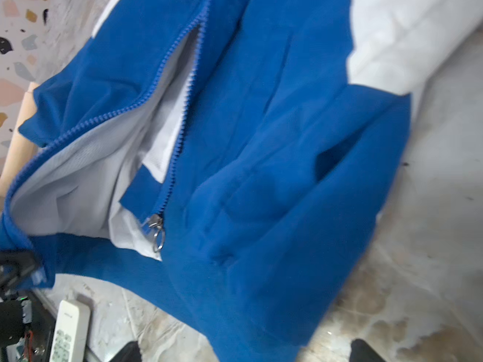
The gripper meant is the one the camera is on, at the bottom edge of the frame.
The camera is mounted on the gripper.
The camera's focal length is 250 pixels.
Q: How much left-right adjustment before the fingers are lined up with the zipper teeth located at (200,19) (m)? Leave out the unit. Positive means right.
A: -0.030
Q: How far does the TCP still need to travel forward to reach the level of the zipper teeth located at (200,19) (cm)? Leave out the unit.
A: 15.9
